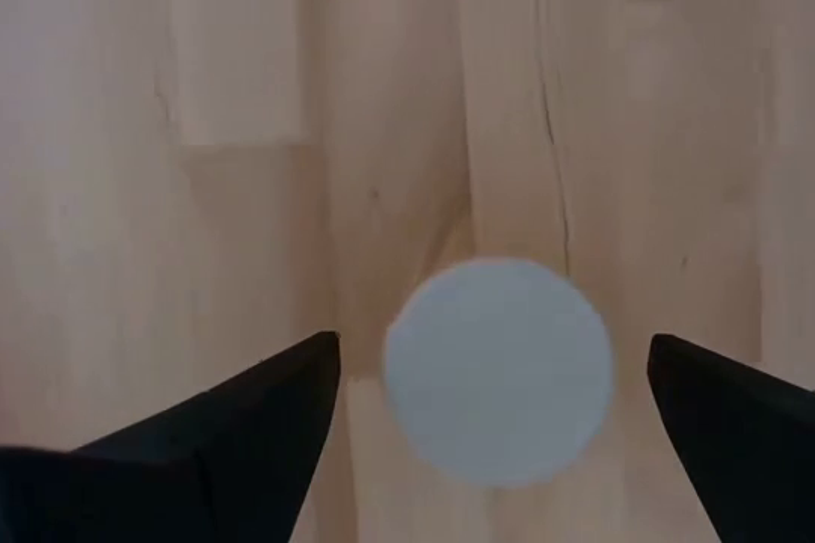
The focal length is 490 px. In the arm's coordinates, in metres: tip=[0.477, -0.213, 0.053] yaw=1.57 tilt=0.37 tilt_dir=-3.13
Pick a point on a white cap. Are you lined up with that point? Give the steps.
White cap: at (498, 414)
Going straight down, the gripper lands at: (504, 360)
Offset right in the image ~ -0.002 m
Offset up in the image ~ -0.008 m
Image right, in the arm's axes = (cos(yaw), sin(yaw)) = (cos(1.57), sin(1.57)) = (0.001, 1.000)
Image up, in the arm's axes = (-sin(yaw), cos(yaw)) = (-1.000, 0.001)
Move = offset right * image right + offset up * image up = -0.002 * (0.001, 1.000) + (-0.008) * (-1.000, 0.001) = (0.008, -0.002) m
Target = tip + move = (0.477, -0.213) + (0.008, -0.002) = (0.485, -0.215) m
Distance to move = sqrt(0.008**2 + (-0.002)**2) = 0.008 m
Lined up (within 0.02 m)? 0.008 < 0.02, so yes
